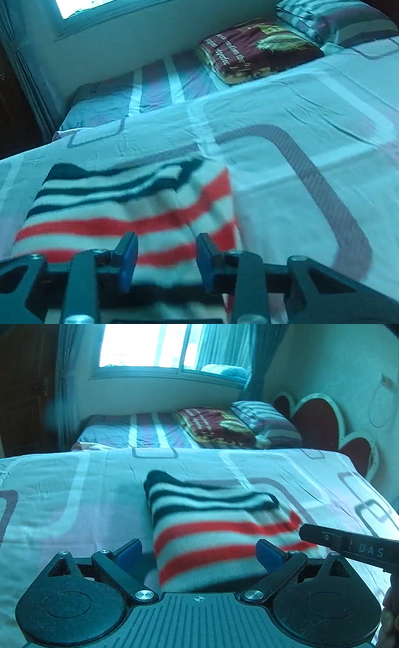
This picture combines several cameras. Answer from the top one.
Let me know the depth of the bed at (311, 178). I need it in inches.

11.4in.

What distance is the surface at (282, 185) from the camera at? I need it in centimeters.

29.3cm.

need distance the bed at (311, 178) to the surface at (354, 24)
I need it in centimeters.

122.9cm.

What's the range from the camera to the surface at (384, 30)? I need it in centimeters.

109.4cm.

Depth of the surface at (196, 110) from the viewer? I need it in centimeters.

47.3cm.

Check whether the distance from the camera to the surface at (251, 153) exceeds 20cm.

Yes.

